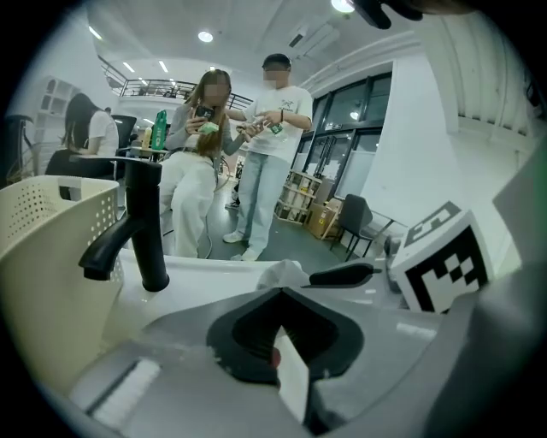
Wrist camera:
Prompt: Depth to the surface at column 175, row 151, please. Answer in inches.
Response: 25.2

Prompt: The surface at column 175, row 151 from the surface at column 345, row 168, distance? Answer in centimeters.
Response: 322.0

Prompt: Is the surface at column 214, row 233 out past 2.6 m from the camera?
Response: no

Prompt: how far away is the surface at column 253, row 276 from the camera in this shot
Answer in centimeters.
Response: 25.1

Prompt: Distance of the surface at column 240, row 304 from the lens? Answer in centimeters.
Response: 7.4

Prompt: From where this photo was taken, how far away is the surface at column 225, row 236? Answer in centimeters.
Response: 114.1

